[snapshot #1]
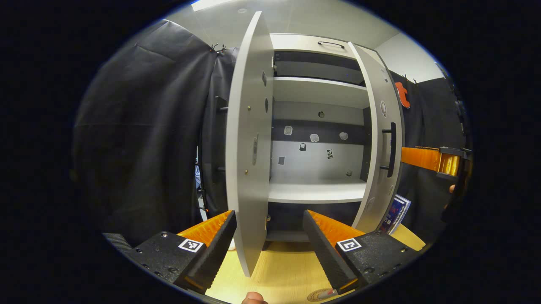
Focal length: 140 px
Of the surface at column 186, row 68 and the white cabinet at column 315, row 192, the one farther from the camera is the surface at column 186, row 68.
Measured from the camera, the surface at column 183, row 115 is 24.3 in away.
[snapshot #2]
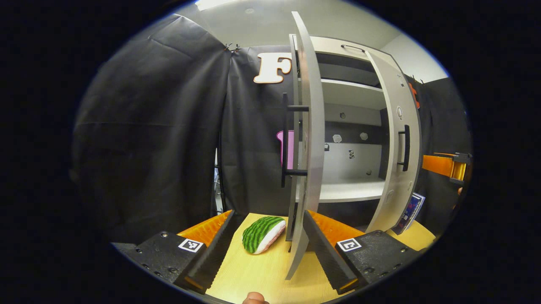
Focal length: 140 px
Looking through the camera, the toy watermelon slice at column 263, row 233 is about 18.7 in away.
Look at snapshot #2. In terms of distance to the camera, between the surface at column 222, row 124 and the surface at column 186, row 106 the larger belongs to the surface at column 222, row 124.
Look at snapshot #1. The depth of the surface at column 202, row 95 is 28.5 in.
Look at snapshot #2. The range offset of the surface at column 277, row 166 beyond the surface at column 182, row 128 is 10.0 in.
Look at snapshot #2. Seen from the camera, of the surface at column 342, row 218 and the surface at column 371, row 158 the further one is the surface at column 371, row 158.
